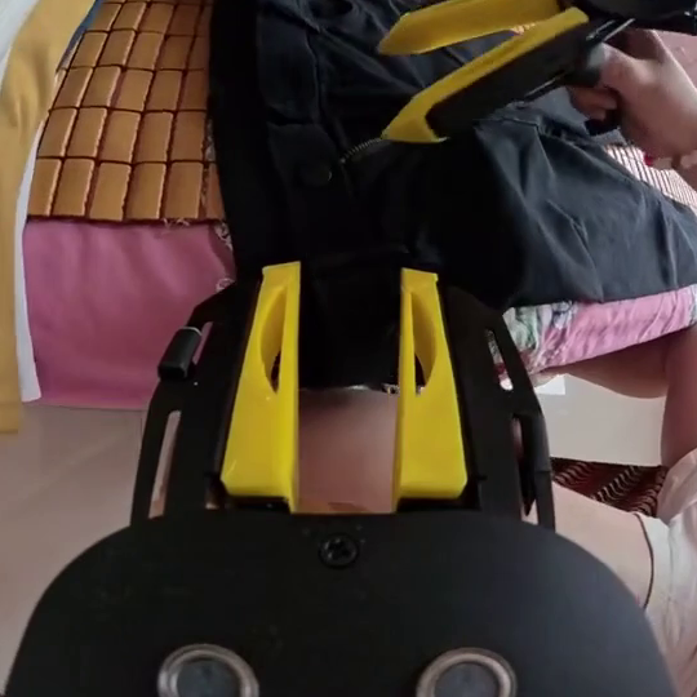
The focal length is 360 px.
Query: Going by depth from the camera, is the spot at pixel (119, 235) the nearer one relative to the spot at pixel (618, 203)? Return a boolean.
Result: true
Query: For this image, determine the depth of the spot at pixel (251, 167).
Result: 204 mm
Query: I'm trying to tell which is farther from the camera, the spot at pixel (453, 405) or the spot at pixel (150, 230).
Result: the spot at pixel (150, 230)
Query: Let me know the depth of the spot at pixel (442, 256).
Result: 233 mm
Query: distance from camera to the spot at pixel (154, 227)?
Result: 197 mm
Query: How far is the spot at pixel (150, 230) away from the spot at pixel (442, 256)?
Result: 190 mm
